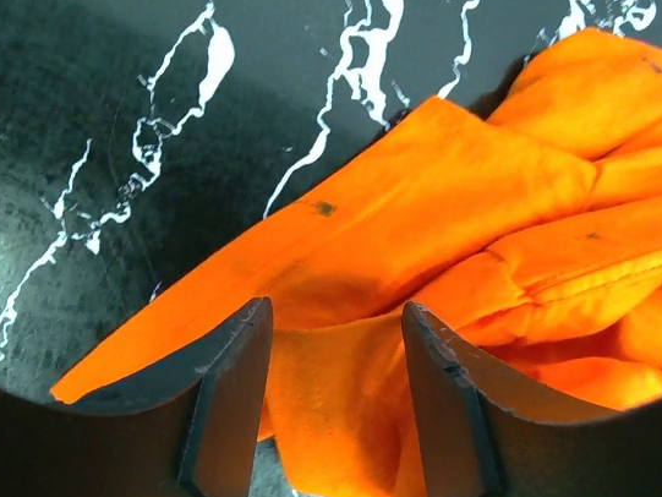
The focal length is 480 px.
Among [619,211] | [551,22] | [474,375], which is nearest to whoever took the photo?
[474,375]

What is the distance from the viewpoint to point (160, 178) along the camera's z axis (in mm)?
155

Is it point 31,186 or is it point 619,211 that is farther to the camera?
point 619,211

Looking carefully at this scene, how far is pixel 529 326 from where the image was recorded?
0.156 metres

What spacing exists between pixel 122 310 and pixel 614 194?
176 millimetres

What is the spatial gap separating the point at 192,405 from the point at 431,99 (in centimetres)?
14.4

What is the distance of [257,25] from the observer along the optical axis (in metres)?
0.167

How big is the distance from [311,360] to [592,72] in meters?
0.158

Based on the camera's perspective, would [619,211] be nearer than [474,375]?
No

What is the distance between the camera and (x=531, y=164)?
17.3 centimetres

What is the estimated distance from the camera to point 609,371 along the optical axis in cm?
15.0

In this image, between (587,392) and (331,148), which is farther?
(331,148)

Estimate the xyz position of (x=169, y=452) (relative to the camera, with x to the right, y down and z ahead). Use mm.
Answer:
(-22, 28, 65)

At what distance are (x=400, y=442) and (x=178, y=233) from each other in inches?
4.00

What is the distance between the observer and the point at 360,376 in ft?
0.511

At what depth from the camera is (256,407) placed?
0.127 meters

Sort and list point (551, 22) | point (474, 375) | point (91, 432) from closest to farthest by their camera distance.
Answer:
point (91, 432), point (474, 375), point (551, 22)

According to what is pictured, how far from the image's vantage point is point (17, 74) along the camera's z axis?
0.139 metres

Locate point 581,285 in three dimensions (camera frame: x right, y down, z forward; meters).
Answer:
(0.081, 0.012, 0.152)

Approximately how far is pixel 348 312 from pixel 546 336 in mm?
68

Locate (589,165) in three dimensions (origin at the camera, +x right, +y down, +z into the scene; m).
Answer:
(0.095, -0.030, 0.173)

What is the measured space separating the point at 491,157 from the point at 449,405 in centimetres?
11.0

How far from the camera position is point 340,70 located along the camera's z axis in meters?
0.179
